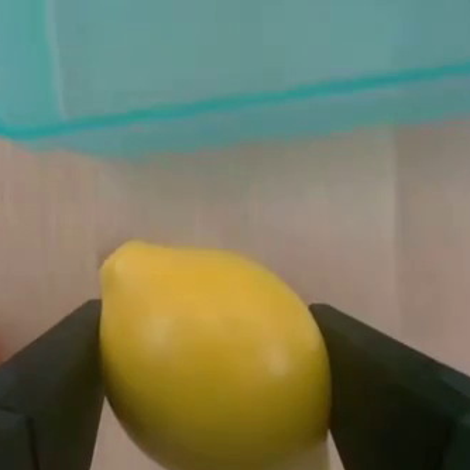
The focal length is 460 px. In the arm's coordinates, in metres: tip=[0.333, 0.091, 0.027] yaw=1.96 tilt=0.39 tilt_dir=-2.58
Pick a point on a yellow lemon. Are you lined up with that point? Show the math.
Yellow lemon: pixel (215, 347)
Where the gripper would land: (215, 329)
Gap right in the picture ≈ -0.001 m
Gap up in the picture ≈ 0.000 m
Picture right, in the arm's axes = (cos(yaw), sin(yaw)) = (cos(1.96), sin(1.96)) = (-0.379, 0.925)
Picture up, in the arm's axes = (-sin(yaw), cos(yaw)) = (-0.925, -0.379)
Move = gap right · picture right + gap up · picture up = -0.001 · (-0.379, 0.925) + 0.000 · (-0.925, -0.379) = (0.000, -0.001) m
Goal = tip + move = (0.333, 0.091) + (0.000, -0.001) = (0.333, 0.090) m
Distance to move = √(0.000² + (-0.001)²) = 0.001 m
Lined up (within 0.02 m)? 0.001 < 0.02, so yes
